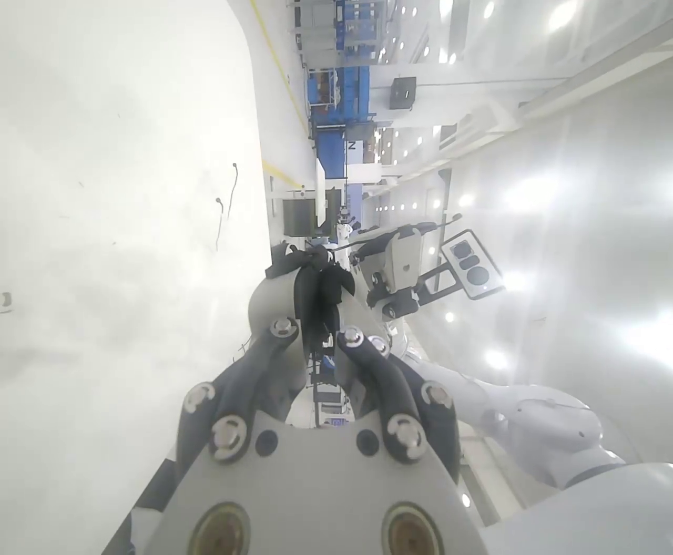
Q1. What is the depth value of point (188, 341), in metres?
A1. about 0.302 metres

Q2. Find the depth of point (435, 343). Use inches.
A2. about 219.1 inches

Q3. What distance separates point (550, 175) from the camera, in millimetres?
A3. about 3723 millimetres

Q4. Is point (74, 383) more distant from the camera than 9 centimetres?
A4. yes

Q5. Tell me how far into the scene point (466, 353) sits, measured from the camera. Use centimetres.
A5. about 488.5 centimetres

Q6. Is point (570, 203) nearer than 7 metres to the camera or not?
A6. yes

